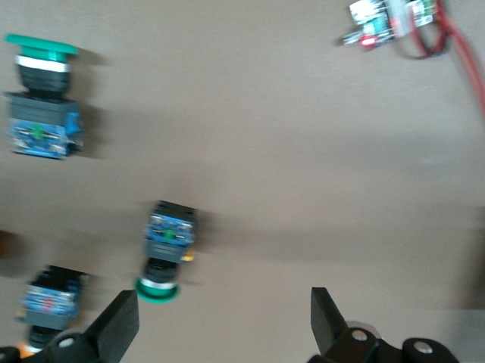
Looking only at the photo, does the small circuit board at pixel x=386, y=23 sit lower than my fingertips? No
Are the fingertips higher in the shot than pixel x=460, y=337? Yes
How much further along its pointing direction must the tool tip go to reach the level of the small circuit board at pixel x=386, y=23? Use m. Roughly 0.064 m
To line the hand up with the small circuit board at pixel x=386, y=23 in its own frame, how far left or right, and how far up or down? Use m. 0.114 m right; 0.175 m up
